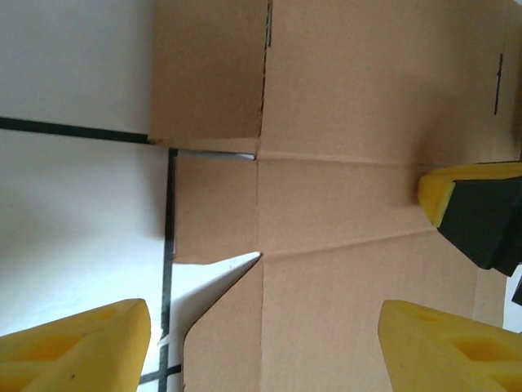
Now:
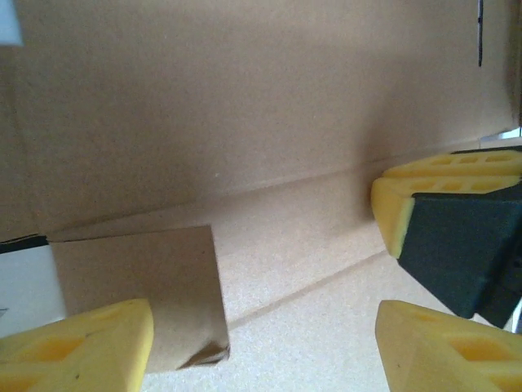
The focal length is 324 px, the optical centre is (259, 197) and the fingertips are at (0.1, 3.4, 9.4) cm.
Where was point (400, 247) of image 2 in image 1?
[441, 218]
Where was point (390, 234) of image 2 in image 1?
[433, 210]
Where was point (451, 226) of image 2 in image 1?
[479, 202]
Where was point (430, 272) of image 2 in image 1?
[461, 236]
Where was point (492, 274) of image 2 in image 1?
[507, 233]
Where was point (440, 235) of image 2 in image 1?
[471, 209]
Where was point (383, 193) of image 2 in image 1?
[429, 181]
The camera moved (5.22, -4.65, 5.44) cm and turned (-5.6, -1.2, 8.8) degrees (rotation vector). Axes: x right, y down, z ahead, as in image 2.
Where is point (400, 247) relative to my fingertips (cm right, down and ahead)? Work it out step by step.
In image 1: (441, 218)
Lens distortion: small
Without the rotation = (441, 218) rotated by (5.6, 1.2, -8.8) degrees = (449, 157)
Parallax in y = 157 − 247 = -90 px
Pixels from centre = 157 − 197 = -40 px
Depth = (focal length × move down − pixels from centre × move ahead) ÷ parallax = (324 × (-4.65) − (-40) × 5.44) ÷ (-90) = (-1506.6 − (-217.6)) ÷ (-90) = -1289 ÷ (-90) = 14.3 cm
Right of the camera = (x − centre x) × depth ÷ focal length = (400 − 259) × 14.3 ÷ 324 = 6.2 cm
Down from the camera = (y − centre y) × depth ÷ focal length = (247 − 197) × 14.3 ÷ 324 = 2.2 cm
Offset = (right, down, depth) − fingertips = (6.2, 2.2, 14.3) − (0.1, 3.4, 9.4) = (6.1, -1.2, 4.9) cm
If I closed now, would that point be between the fingertips? no
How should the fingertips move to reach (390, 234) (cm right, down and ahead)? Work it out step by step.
In image 1: (433, 210)
Lens distortion: small
Without the rotation = (433, 210) rotated by (5.6, 1.2, -8.8) degrees = (440, 151)
Parallax in y = 151 − 234 = -83 px
Pixels from centre = 151 − 197 = -46 px
Depth = (focal length × move down − pixels from centre × move ahead) ÷ parallax = (324 × (-4.65) − (-46) × 5.44) ÷ (-83) = (-1506.6 − (-250.24)) ÷ (-83) = -1256.36 ÷ (-83) = 15.1 cm
Right of the camera = (x − centre x) × depth ÷ focal length = (390 − 259) × 15.1 ÷ 324 = 6.1 cm
Down from the camera = (y − centre y) × depth ÷ focal length = (234 − 197) × 15.1 ÷ 324 = 1.7 cm
Offset = (right, down, depth) − fingertips = (6.1, 1.7, 15.1) − (0.1, 3.4, 9.4) = (6.0, -1.7, 5.7) cm
If I closed now, would that point be between the fingertips? no
